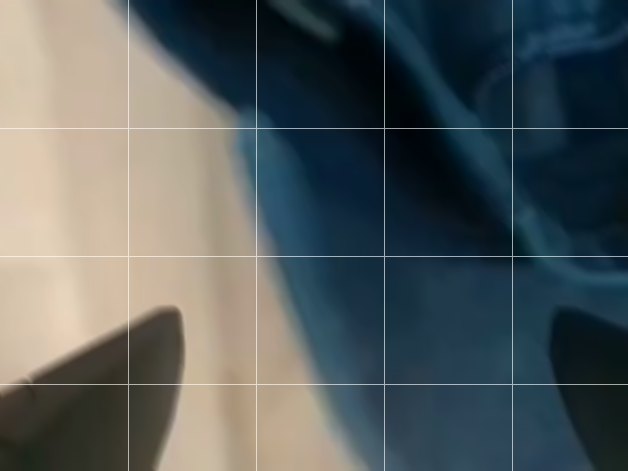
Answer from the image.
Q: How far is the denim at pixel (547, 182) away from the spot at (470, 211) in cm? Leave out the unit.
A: 2.5
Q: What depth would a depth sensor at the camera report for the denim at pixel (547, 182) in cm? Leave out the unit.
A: 13.9
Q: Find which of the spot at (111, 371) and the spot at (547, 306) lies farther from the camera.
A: spot at (547, 306)
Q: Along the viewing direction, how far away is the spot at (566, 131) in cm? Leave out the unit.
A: 13.8
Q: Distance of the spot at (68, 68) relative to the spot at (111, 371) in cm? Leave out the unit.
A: 12.7
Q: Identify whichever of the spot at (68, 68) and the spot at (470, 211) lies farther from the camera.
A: spot at (68, 68)
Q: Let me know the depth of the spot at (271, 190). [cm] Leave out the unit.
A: 10.5
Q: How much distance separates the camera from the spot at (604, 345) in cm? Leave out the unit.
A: 8.9
